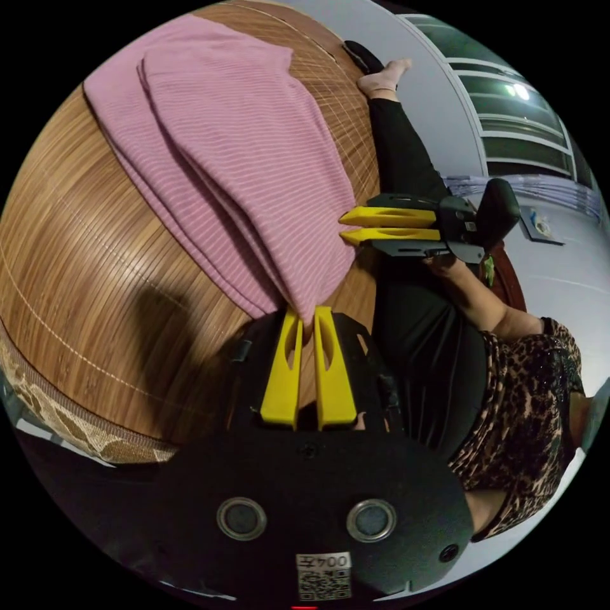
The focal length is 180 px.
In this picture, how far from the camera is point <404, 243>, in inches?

7 inches

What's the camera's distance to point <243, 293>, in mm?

137 millimetres

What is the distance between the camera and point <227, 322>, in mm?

138 millimetres

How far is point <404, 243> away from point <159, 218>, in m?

0.23 metres

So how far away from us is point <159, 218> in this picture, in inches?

4 inches

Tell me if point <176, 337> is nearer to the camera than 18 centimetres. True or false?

True

